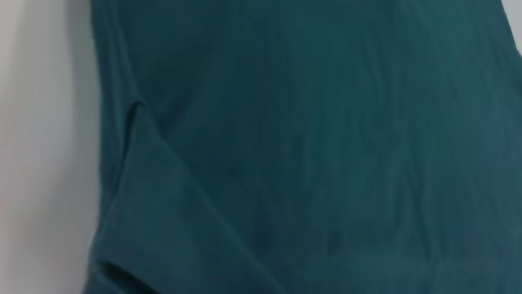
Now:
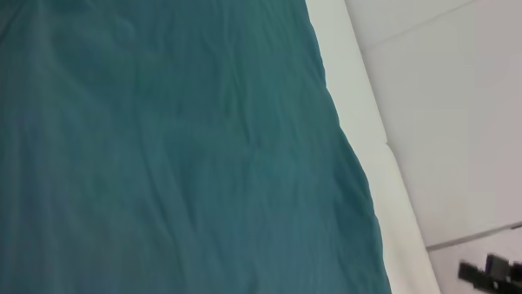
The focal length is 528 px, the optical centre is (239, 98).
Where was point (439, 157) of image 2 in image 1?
out of view
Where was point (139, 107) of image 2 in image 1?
[280, 258]
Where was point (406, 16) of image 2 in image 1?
out of view
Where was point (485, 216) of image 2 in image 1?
out of view
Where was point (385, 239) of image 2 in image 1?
out of view
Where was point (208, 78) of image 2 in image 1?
[371, 184]
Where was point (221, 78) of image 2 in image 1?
[388, 177]
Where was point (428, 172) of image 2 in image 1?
out of view
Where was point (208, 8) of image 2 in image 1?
[370, 88]
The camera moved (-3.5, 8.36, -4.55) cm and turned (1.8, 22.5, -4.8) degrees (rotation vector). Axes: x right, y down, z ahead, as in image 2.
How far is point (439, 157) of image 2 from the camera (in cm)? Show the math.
Match in image 1: out of view, so can't triangulate
Depth ≈ 86.4 cm
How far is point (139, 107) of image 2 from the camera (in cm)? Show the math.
Match in image 1: (280, 258)
Lens distortion: small
With the camera's turn undone = (280, 258) rotated by (-1.8, -22.5, 4.8) degrees = (51, 280)
Parallax in y = 280 − 107 = 173 px
Pixels from centre = 280 − 98 = 182 px
Depth = (focal length × move down − pixels from centre × move ahead) ÷ parallax = (528 × 8.36 − 182 × (-4.55)) ÷ 173 = (4414.08 − (-828.1)) ÷ 173 = 5242.18 ÷ 173 = 30.3 cm
